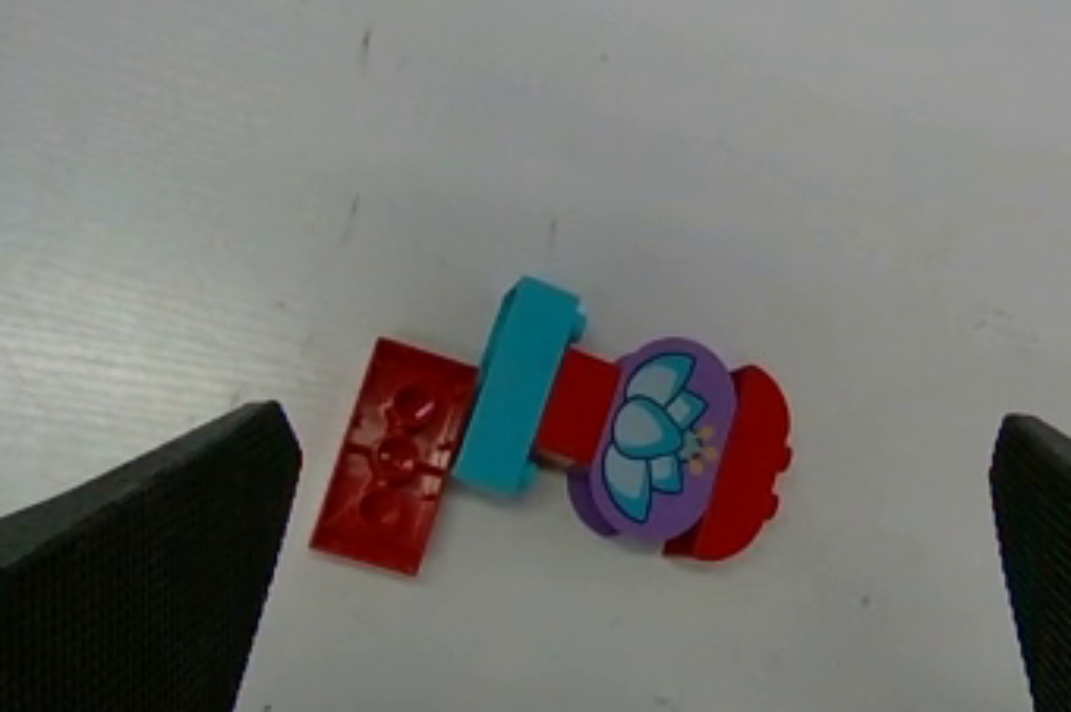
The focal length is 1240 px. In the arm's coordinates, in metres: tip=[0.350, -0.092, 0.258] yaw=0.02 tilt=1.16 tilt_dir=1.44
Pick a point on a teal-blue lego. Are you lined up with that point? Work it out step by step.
Teal-blue lego: pixel (540, 322)
Spot straight below the gripper: (409, 532)
Error right in the picture ≈ 0.032 m
Error up in the picture ≈ 0.061 m
Picture right, in the arm's axes = (cos(yaw), sin(yaw)) = (cos(0.02), sin(0.02)) = (1.000, 0.020)
Picture up, in the arm's axes = (-sin(yaw), cos(yaw)) = (-0.020, 1.000)
Move = error right × picture right + error up × picture up = 0.032 × (1.000, 0.020) + 0.061 × (-0.020, 1.000) = (0.031, 0.062) m
Target = tip + move = (0.350, -0.092) + (0.031, 0.062) = (0.381, -0.030) m
Distance to move = √(0.031² + 0.062²) = 0.069 m
Lined up (within 0.02 m)? 0.069 ≥ 0.02, so no
